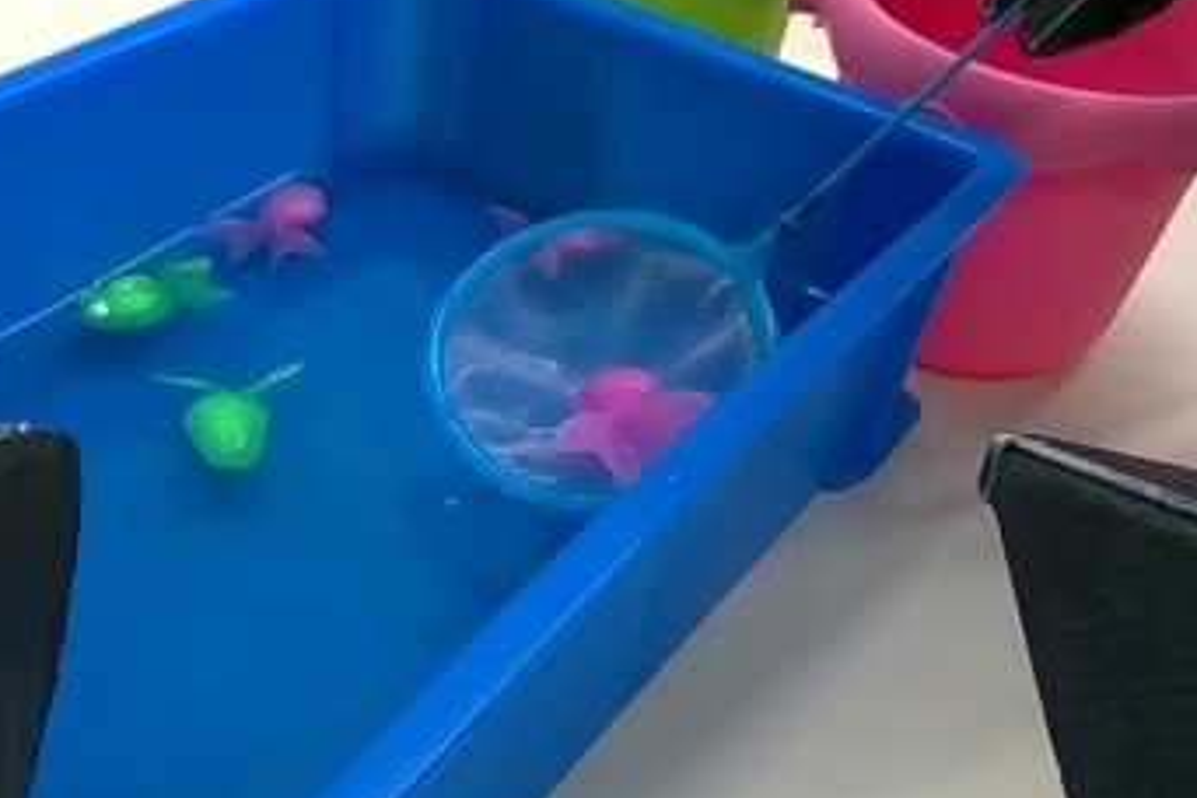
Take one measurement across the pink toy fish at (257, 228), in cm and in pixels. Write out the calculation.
Real size: about 3.0 cm
Opposite edges: (215, 235), (319, 218)
Size in the image = sqrt((319 - 215)^2 + (235 - 218)^2) = 105 px
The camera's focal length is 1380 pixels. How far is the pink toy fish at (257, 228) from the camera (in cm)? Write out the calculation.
Depth = focal length * real size / size in the image = 1380 * 3.0 / 105 = 39.4 cm
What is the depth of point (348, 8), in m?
0.374
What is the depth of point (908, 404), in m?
0.349
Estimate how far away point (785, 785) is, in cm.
27.4
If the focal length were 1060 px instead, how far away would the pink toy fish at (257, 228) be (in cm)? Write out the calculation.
Depth = focal length * real size / size in the image = 1060 * 3.0 / 105 = 30.3 cm
